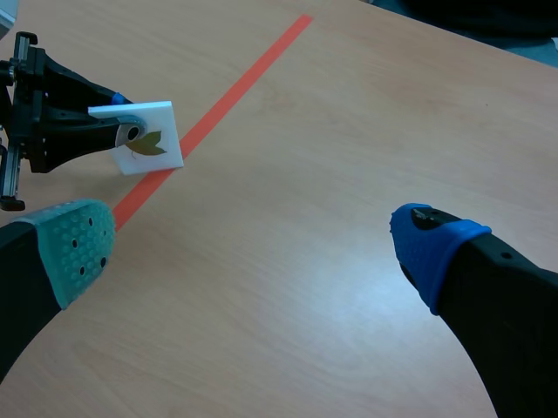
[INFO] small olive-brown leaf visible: Yep.
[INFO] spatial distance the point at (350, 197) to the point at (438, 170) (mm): 112
